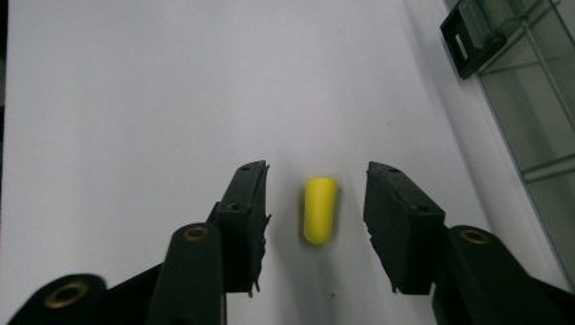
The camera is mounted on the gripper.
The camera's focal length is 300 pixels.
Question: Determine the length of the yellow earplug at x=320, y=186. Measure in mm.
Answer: About 24 mm

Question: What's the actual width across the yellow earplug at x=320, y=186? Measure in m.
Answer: About 0.01 m

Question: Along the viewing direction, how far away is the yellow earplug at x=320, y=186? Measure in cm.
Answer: About 11 cm

